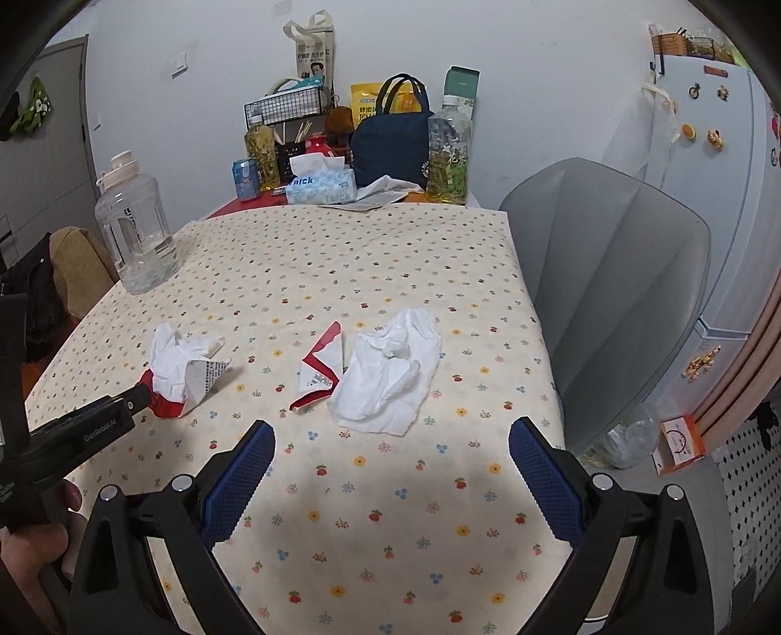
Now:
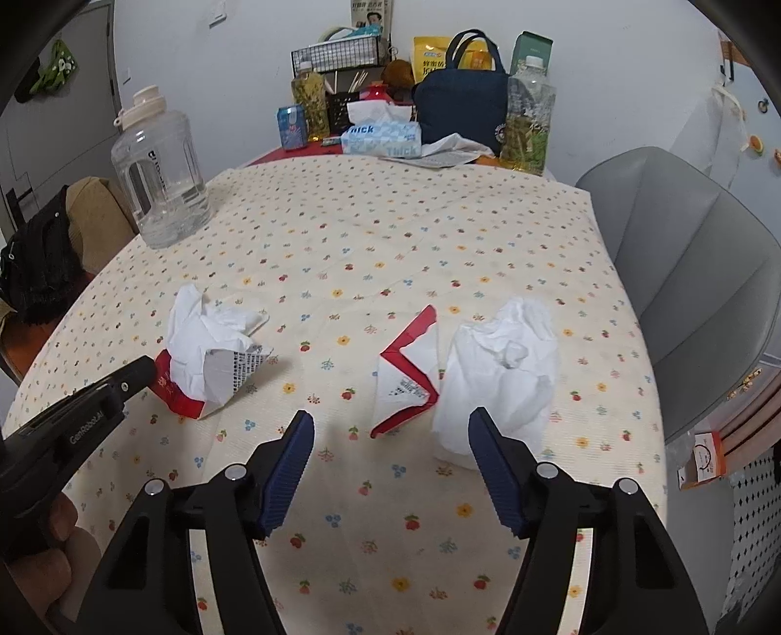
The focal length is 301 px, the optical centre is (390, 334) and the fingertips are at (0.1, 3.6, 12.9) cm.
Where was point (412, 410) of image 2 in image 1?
[320, 393]
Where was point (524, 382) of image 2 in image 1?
[400, 367]
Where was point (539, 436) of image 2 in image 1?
[418, 408]
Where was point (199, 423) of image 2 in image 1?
[178, 418]
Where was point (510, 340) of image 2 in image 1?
[393, 339]
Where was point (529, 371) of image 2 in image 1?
[406, 359]
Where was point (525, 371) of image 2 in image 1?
[402, 359]
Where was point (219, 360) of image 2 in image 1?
[196, 368]
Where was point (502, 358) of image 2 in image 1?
[384, 352]
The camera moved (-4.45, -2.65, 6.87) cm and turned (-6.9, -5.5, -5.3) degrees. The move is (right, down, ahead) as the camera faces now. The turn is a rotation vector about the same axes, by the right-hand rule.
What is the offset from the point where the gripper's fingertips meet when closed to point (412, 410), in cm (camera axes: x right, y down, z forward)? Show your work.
Match in image 1: (320, 393)
Lens distortion: small
With the camera's turn undone = (320, 393) rotated by (6.9, 5.5, 5.3) degrees = (347, 350)
Parallax in x = 347 − 412 = -65 px
Pixels from centre = 347 − 390 = -43 px
Depth = (focal length × move right − pixels from centre × move ahead) ÷ parallax = (301 × (-4.45) − (-43) × 6.87) ÷ (-65) = (-1339.45 − (-295.41)) ÷ (-65) = -1044.04 ÷ (-65) = 16.1 cm
Right of the camera = (x − centre x) × depth ÷ focal length = (412 − 390) × 16.1 ÷ 301 = 1.2 cm
Down from the camera = (y − centre y) × depth ÷ focal length = (410 − 334) × 16.1 ÷ 301 = 4.1 cm
From the fingertips = (right, down, depth) − fingertips = (1.2, 4.1, 16.1) − (0.1, 3.6, 12.9) = (1.1, 0.5, 3.2) cm
Between the fingers? no
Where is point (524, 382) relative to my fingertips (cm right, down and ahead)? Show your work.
Match in image 1: (400, 367)
Lens distortion: too large to triangulate
Depth ≈ 14.7 cm
Right of the camera ≈ 7.2 cm
Down from the camera ≈ 2.5 cm
From the fingertips = (right, down, depth) − fingertips = (7.2, 2.5, 14.7) − (0.1, 3.6, 12.9) = (7.1, -1.1, 1.8) cm
Between the fingers? no
